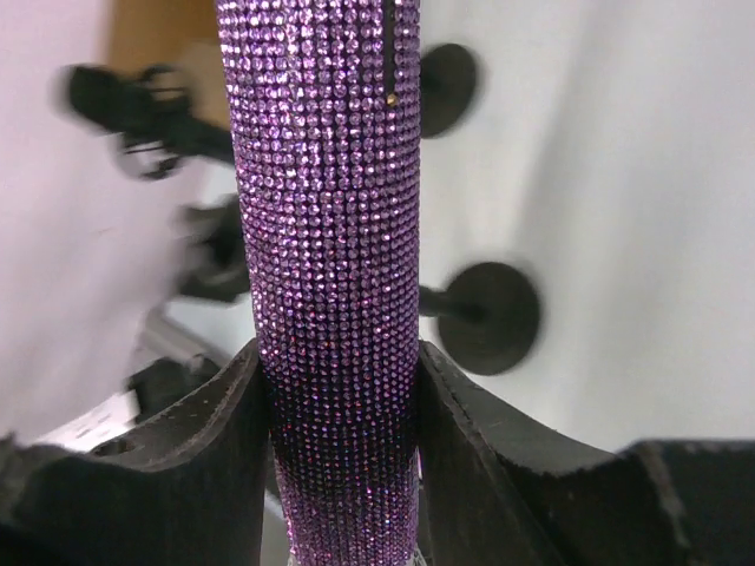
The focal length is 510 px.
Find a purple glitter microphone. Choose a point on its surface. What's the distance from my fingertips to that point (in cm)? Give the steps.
Where the fingertips would meet: pixel (345, 343), depth ≈ 14.9 cm
Purple glitter microphone: pixel (333, 212), depth ≈ 9.2 cm
Ahead = object depth - fingertip depth = 9.2 - 14.9 = -5.7 cm
Right of the fingertips ≈ -0.2 cm
Down from the fingertips ≈ -3.0 cm
Straight-line distance = sqrt(ahead^2 + right^2 + down^2) = sqrt((-5.7)^2 + (-0.2)^2 + (-3.0)^2) = 6.4 cm
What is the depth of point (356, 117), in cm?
8.7
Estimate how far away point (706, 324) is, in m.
0.376
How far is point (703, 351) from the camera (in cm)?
37.5
